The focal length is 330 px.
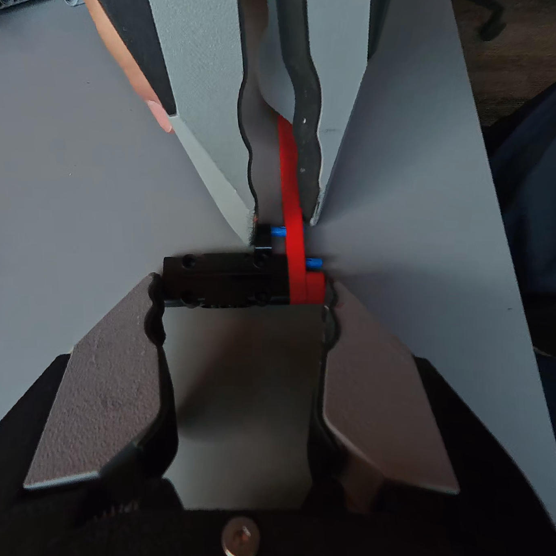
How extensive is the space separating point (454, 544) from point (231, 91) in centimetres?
12.6

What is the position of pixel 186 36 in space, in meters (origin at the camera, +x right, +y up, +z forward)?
(-0.027, 0.068, 0.099)

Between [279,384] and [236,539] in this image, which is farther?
[279,384]

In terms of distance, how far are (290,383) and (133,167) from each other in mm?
131

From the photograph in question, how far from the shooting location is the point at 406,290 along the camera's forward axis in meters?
0.16

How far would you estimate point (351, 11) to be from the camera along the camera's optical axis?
4.58 inches

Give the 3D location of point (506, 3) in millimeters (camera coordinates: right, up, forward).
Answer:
(762, 920, 1304)

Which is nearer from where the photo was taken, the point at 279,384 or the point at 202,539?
the point at 202,539

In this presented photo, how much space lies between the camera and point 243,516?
0.05m

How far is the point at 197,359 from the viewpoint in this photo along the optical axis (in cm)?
13.8

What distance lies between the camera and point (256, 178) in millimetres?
171

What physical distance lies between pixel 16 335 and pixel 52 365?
0.08 m

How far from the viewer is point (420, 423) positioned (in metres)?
0.07

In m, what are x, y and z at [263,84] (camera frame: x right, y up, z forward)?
(-0.008, 0.092, 0.169)

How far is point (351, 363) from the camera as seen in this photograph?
0.09m

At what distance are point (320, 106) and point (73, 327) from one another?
0.443 feet

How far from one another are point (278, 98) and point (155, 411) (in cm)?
14.7

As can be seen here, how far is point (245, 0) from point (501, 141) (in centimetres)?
19.3

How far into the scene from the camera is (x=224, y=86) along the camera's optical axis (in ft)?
0.36

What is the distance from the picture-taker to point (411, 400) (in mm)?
78
